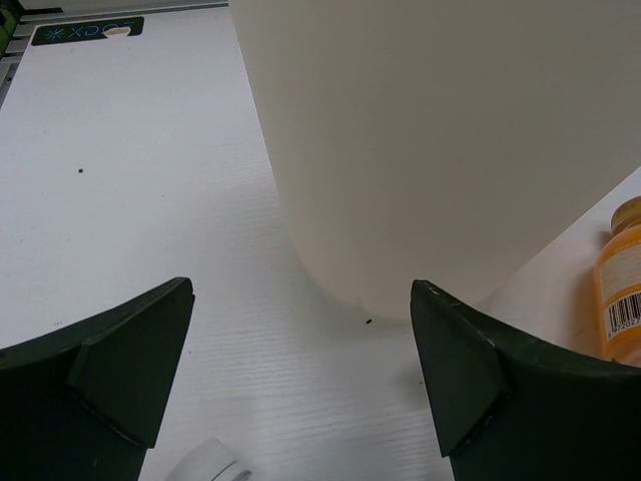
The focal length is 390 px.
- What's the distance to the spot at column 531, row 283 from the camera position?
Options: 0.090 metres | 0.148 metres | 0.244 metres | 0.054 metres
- 0.244 metres
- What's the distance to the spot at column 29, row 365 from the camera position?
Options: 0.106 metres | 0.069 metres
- 0.069 metres
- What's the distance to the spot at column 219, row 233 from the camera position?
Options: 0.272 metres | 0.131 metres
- 0.272 metres
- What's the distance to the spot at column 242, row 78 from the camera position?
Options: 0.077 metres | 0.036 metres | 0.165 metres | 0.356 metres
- 0.356 metres
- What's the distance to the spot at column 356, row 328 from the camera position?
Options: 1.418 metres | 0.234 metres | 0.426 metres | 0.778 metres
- 0.234 metres
